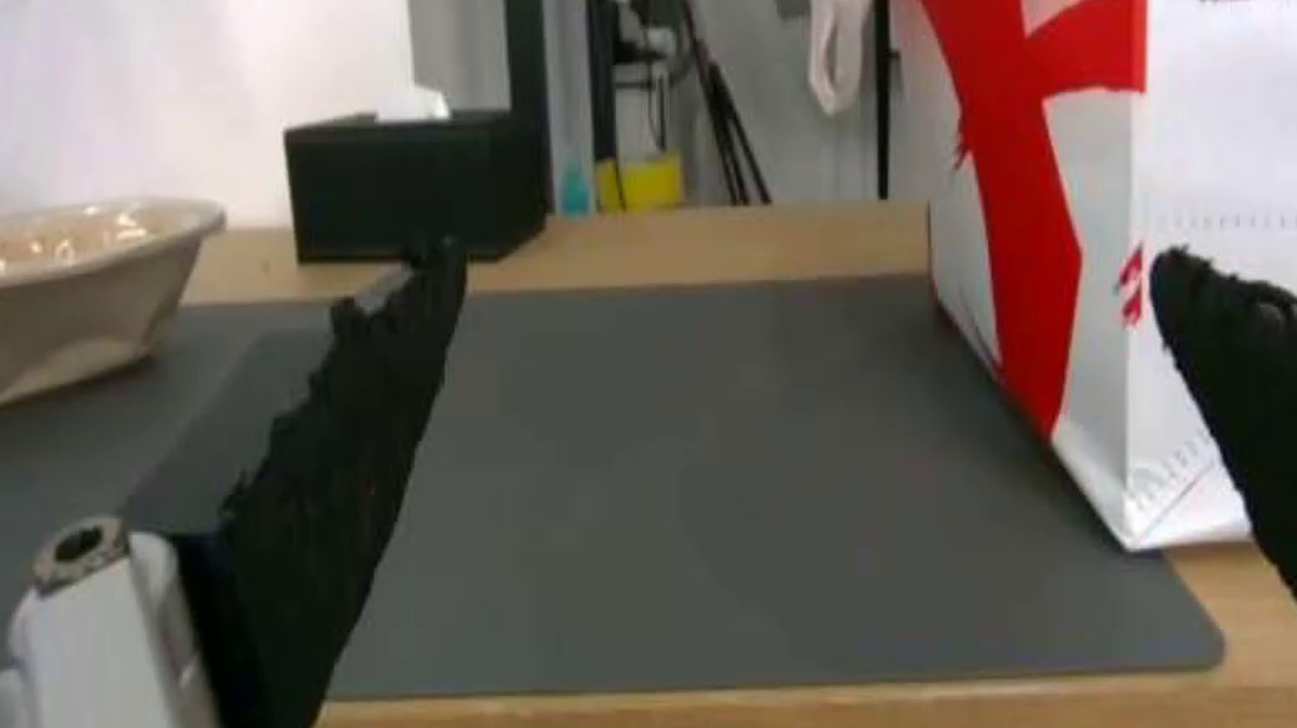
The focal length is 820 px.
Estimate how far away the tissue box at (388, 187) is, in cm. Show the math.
Physical size ≈ 22.2 cm
Edge pixels: (291, 191), (544, 183)
Size in pixels = sqrt((544 - 291)^2 + (191 - 183)^2) = 253 px
Distance = focal length * physical size / size in pixels = 820 * 22.2 / 253 = 72.0 cm
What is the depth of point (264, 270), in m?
0.732
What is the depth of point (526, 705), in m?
0.259
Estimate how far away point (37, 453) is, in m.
0.422
